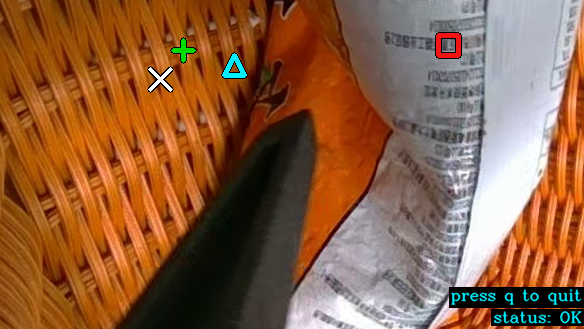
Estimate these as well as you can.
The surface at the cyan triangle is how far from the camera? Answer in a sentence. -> From where the picture was taken, the surface at the cyan triangle is about 18.9 centimeters away.
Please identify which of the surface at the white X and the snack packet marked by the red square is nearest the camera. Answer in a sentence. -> Comparing the surface at the white X with the snack packet marked by the red square, the nearer to the camera is the snack packet marked by the red square.
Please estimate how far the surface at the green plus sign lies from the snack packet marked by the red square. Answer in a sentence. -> A string stretched from the surface at the green plus sign to the snack packet marked by the red square would measure 7.4 centimeters.
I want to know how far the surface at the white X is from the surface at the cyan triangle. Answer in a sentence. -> distance from the surface at the white X to the surface at the cyan triangle is roughly 1.9 centimeters
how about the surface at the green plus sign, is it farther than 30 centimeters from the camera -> No.
